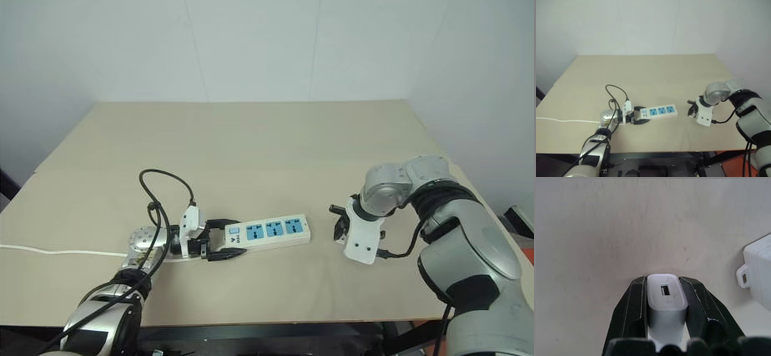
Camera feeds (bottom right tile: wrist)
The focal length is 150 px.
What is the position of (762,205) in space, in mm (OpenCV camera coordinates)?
(74, -41, 96)

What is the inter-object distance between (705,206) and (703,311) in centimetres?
6.5

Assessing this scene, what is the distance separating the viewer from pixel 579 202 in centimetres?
7.9

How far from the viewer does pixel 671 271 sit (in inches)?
4.19

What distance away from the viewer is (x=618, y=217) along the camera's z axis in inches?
3.39

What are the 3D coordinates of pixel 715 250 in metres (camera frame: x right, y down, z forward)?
(0.046, -0.012, 0.104)

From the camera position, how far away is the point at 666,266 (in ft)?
0.341

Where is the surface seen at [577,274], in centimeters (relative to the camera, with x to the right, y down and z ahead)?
(-5.0, 0.5, 9.6)

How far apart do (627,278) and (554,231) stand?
5.2 cm

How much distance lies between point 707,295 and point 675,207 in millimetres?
55

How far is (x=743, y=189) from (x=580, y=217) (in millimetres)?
101

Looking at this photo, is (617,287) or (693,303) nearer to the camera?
(693,303)

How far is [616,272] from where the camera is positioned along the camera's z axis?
0.100 meters

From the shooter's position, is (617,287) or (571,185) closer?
(571,185)

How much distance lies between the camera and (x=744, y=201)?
93 mm

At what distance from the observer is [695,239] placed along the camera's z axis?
98mm

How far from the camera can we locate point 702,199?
89 mm

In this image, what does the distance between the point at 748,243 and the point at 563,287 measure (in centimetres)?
13.6

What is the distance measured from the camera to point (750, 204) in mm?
94
